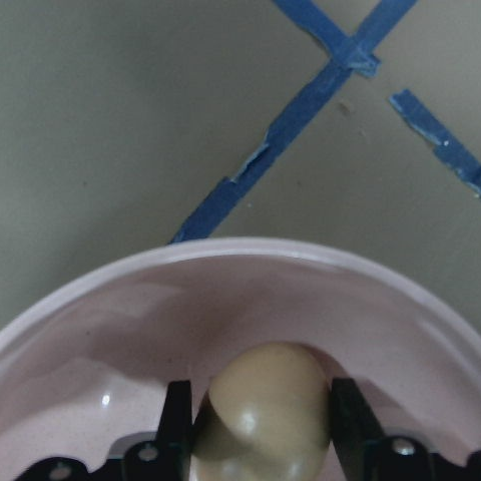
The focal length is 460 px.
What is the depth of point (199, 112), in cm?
16.4
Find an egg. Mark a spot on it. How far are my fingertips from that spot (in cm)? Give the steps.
Where the fingertips would meet: at (260, 408), depth ≈ 16.0 cm
Egg: at (263, 418), depth ≈ 13.8 cm
Forward = object depth - fingertip depth = 13.8 - 16.0 = -2.2 cm
Right of the fingertips ≈ -0.1 cm
Down from the fingertips ≈ -0.5 cm
Distance = sqrt(forward^2 + right^2 + down^2) = sqrt((-2.2)^2 + (-0.1)^2 + (-0.5)^2) = 2.3 cm
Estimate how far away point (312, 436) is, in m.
0.139
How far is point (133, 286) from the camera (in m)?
0.154
